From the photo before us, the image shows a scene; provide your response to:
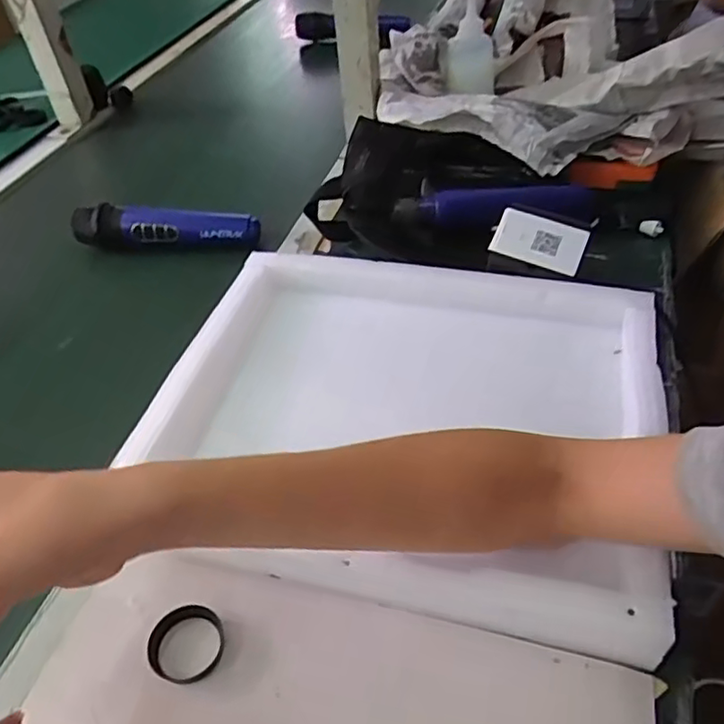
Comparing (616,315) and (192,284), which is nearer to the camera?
(616,315)

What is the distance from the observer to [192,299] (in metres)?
0.672

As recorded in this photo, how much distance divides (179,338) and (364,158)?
0.865ft

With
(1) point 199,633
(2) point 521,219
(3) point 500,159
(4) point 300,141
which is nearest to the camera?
(1) point 199,633

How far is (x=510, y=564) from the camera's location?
1.216 ft

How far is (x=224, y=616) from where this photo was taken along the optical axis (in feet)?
1.280

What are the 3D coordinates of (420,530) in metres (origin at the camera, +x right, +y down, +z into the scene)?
(0.032, 0.092, 0.344)

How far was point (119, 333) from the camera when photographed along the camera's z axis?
0.632 metres

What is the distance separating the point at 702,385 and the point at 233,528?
0.675m

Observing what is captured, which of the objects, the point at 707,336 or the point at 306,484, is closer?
the point at 306,484

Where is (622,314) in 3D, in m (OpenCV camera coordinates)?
(0.213, -0.039, 0.517)

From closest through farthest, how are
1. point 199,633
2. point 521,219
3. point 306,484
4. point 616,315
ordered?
point 306,484 → point 199,633 → point 616,315 → point 521,219

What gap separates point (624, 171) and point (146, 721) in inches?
26.12

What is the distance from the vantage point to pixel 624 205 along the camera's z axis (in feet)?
2.214

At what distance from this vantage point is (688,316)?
0.723m

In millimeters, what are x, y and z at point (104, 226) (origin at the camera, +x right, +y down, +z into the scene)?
(-280, -148, 687)

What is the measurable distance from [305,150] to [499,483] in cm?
89.7

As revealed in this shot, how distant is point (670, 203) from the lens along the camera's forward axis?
0.703 meters

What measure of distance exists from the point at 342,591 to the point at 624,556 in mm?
167

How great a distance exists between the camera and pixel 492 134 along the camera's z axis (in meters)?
0.667

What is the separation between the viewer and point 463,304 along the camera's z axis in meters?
0.546

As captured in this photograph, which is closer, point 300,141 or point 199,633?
point 199,633

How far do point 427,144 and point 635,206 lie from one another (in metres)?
0.234
